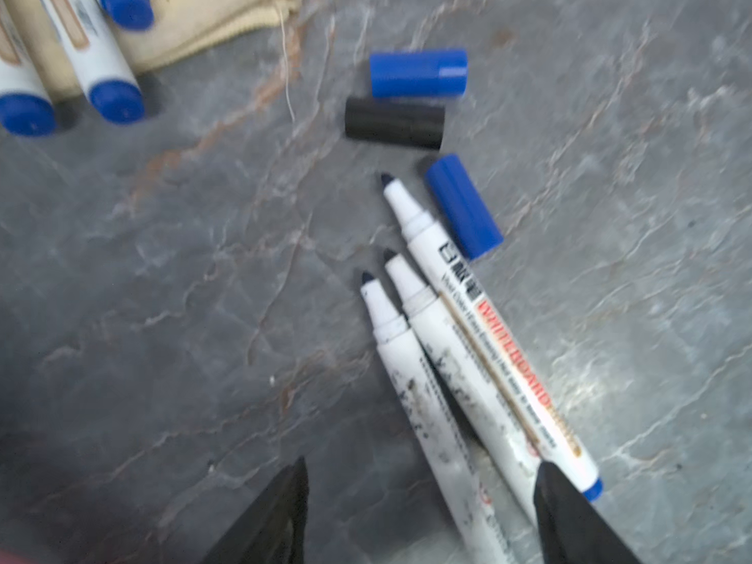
forward gripper travel left to the glove near x=212, y=27 (cm):
8.0
the glove near x=212, y=27 lateral displacement relative to the gripper (cm):
left 6.6
